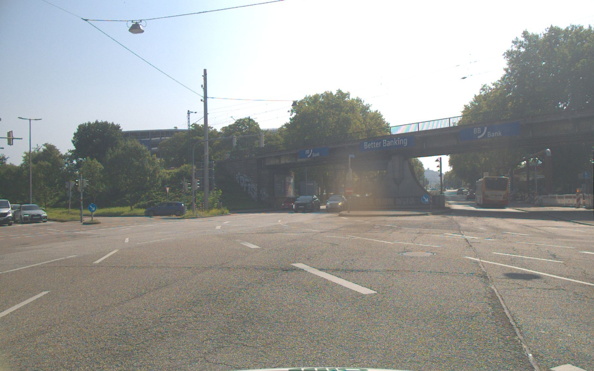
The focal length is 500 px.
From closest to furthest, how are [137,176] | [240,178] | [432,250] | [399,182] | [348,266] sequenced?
1. [348,266]
2. [432,250]
3. [399,182]
4. [137,176]
5. [240,178]

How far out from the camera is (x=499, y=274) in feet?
27.3

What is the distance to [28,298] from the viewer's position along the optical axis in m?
7.32

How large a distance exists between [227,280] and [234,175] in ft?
197

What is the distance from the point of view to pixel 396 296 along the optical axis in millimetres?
6641

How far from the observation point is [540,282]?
7589mm

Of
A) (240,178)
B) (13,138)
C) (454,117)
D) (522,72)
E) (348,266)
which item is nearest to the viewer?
(348,266)

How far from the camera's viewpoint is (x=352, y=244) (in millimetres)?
13108

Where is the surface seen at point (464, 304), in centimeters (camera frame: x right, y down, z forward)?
(201, 145, 619)

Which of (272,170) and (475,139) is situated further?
(272,170)

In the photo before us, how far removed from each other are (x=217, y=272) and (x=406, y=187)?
39.3m

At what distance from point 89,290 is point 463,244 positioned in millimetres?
9069

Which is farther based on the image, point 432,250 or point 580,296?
point 432,250

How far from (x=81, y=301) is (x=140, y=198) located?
67.2 metres

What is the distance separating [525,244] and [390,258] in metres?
4.81

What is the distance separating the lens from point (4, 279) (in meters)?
9.25

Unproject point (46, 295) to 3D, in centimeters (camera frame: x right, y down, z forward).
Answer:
(-384, 162, 752)

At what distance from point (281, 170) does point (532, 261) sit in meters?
62.4

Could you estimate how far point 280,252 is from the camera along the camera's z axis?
37.7 ft

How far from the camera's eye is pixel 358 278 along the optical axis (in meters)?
8.07

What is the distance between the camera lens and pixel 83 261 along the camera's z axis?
11.3m

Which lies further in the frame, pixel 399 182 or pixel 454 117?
pixel 399 182

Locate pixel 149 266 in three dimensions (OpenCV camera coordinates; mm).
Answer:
(-3051, 1613, 9997)
